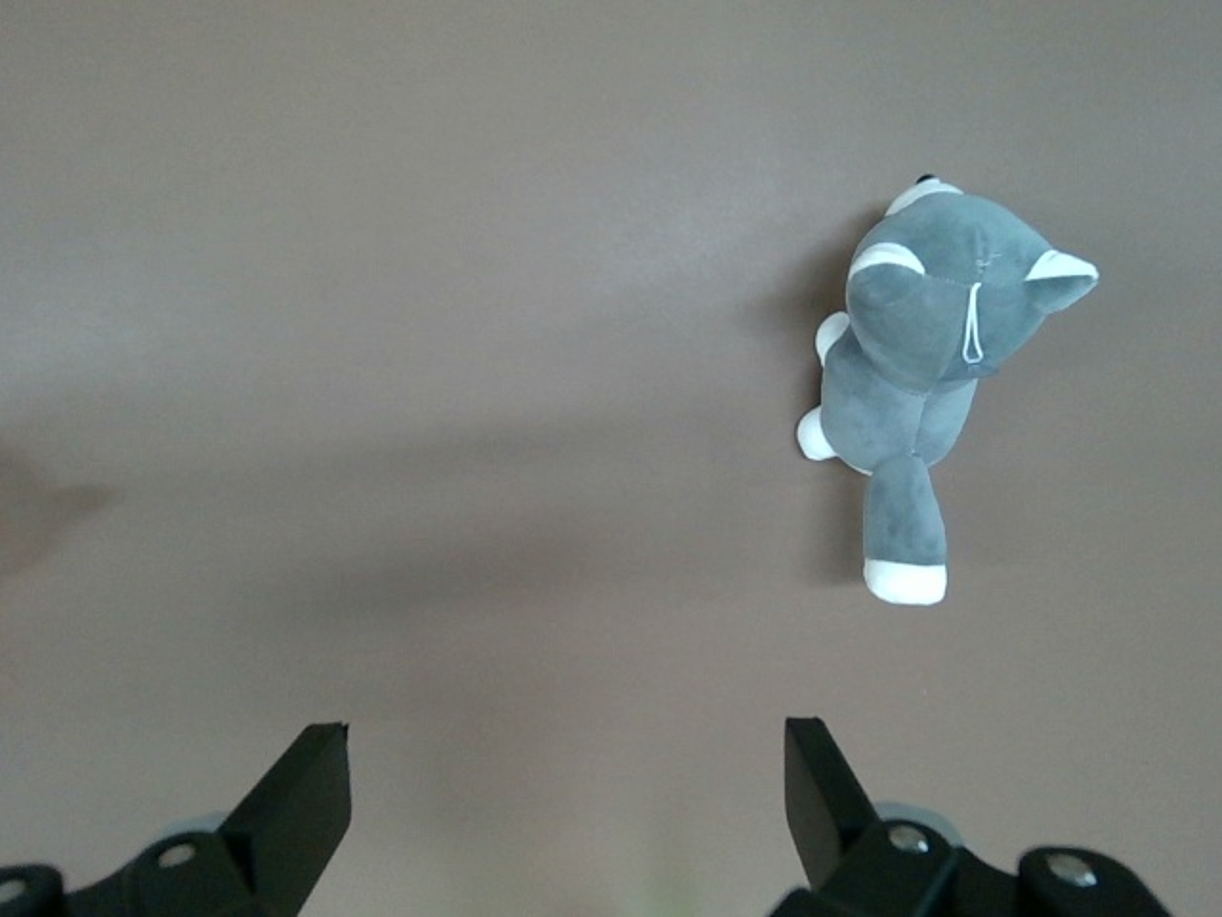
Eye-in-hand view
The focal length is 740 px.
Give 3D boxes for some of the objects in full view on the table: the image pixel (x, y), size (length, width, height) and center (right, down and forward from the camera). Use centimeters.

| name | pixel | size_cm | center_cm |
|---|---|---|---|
| gray plush toy | [949, 285] | [25.6, 12.3, 15.4] | [18.4, -4.5, 49.3] |

